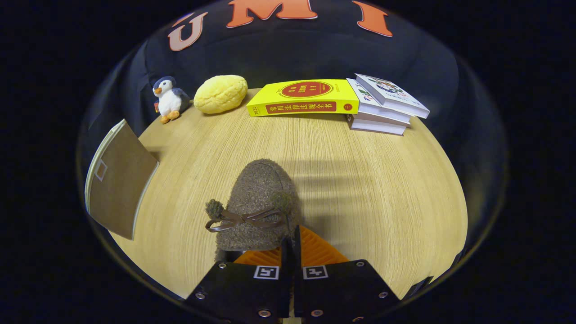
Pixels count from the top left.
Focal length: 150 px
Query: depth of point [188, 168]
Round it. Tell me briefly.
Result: The distance from the camera to point [188, 168] is 25cm.
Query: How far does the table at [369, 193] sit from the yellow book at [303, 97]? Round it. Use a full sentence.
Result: Measured point to point, the yellow book at [303, 97] and the table at [369, 193] are 25cm apart.
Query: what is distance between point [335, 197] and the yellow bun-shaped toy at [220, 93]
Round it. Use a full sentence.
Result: A string stretched from point [335, 197] to the yellow bun-shaped toy at [220, 93] would measure 39cm.
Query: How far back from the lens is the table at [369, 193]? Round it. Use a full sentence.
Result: The z-distance from the camera to the table at [369, 193] is 20cm.
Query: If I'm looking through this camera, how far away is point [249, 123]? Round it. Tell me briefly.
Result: The image puts point [249, 123] at a depth of 32cm.
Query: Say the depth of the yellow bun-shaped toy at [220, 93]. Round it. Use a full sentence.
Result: The yellow bun-shaped toy at [220, 93] lies at roughly 31cm from the camera.
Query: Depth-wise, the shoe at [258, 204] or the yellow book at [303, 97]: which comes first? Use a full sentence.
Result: For the shoe at [258, 204] versus the yellow book at [303, 97], closer to the camera is the shoe.
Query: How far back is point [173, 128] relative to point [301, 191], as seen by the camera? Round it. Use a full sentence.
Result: Relative to the camera, point [173, 128] is deeper than point [301, 191] by 16cm.
